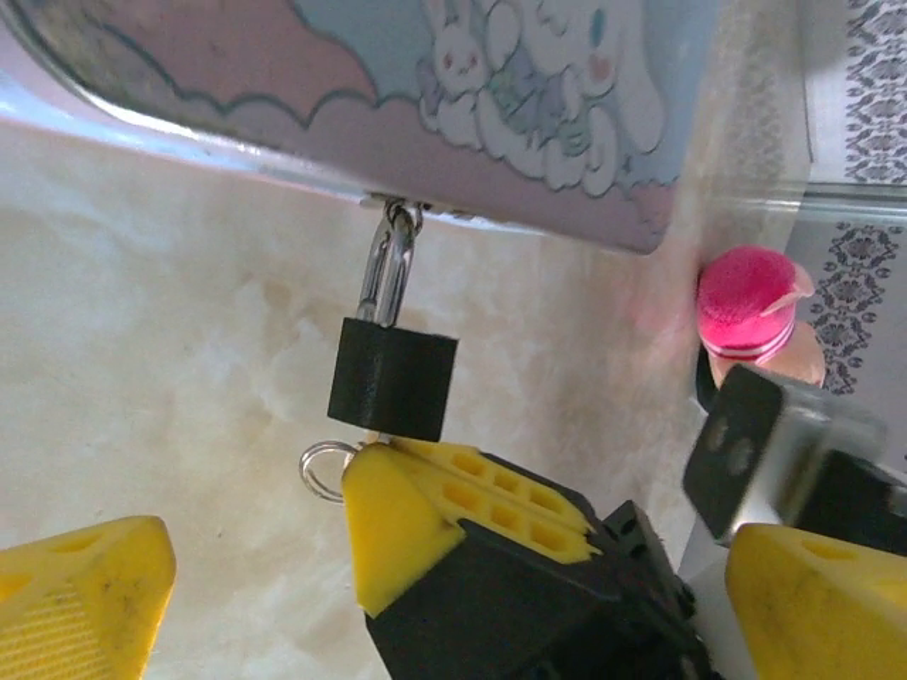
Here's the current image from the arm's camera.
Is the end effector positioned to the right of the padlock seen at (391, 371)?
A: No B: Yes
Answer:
B
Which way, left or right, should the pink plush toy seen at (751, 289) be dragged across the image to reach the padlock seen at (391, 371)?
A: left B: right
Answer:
A
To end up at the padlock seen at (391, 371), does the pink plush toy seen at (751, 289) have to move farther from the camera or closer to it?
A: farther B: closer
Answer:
B
